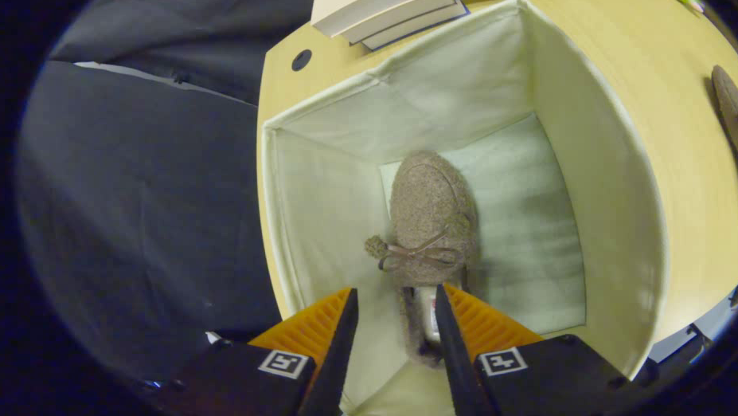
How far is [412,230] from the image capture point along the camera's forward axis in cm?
24.6

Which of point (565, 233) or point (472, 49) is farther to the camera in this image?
point (565, 233)

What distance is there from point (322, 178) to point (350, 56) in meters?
0.28

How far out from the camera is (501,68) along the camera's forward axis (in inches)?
5.44

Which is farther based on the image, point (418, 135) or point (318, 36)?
point (318, 36)

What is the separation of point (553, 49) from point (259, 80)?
81.6 centimetres

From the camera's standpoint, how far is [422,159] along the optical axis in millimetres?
251

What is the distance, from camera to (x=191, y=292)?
580 mm

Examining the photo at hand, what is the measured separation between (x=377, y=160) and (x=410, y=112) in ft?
0.35

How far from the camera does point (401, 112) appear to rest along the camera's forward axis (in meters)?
0.19

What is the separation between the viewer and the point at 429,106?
18.4 cm

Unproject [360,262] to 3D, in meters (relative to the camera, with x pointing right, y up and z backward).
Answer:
(-0.009, -0.061, -0.246)

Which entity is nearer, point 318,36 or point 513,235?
point 513,235

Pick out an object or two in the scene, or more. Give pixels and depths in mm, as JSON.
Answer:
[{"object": "open storage box", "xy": [595, 158], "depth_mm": 104}]

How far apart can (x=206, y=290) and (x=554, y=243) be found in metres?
0.84

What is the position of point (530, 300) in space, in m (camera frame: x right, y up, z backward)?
(0.158, -0.113, -0.205)

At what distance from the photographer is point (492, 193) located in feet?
0.78

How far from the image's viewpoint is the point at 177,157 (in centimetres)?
56.1
